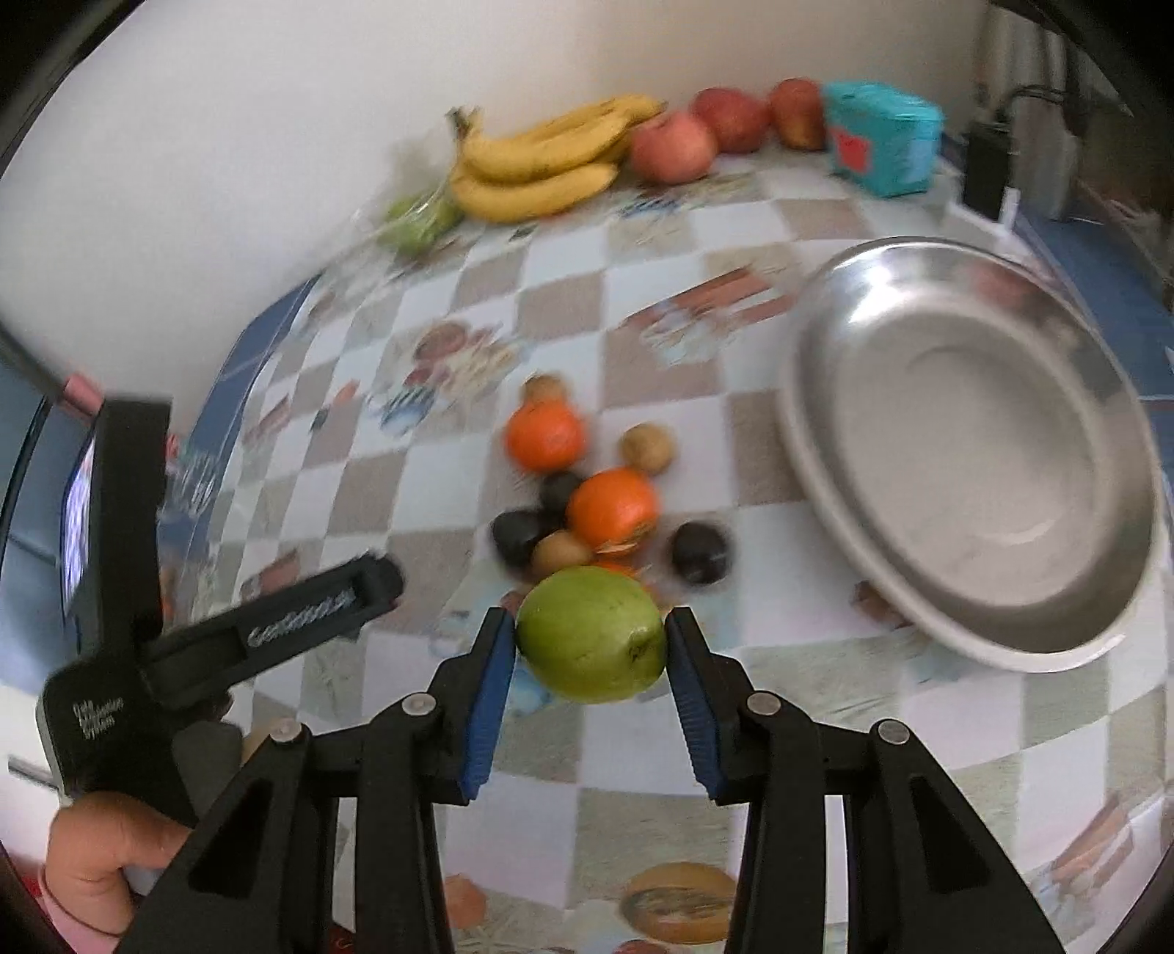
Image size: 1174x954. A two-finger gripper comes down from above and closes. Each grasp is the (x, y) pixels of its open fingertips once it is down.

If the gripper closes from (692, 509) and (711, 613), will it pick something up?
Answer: Yes

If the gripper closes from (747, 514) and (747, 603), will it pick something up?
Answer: No

